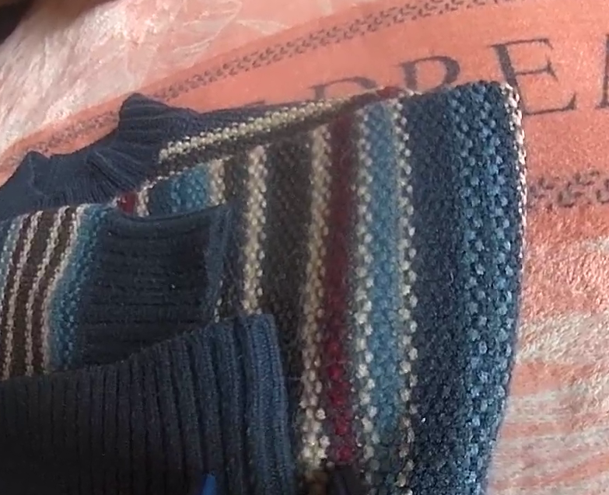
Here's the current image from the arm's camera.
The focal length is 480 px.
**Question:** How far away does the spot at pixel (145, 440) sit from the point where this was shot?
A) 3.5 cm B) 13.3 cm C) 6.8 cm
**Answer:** B)

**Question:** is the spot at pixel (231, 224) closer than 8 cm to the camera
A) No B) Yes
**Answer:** A)

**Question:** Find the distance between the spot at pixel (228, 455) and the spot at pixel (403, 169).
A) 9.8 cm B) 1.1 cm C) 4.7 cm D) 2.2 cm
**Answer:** A)

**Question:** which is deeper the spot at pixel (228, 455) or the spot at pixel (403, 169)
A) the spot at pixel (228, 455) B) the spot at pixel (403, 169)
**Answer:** B)

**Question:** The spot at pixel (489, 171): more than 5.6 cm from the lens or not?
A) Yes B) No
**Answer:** A)

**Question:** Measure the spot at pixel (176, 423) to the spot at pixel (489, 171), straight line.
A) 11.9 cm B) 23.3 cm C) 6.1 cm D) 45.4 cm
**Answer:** A)

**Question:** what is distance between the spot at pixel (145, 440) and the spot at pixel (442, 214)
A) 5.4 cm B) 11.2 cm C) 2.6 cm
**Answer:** B)

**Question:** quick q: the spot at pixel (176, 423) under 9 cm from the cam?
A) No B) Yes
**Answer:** A)

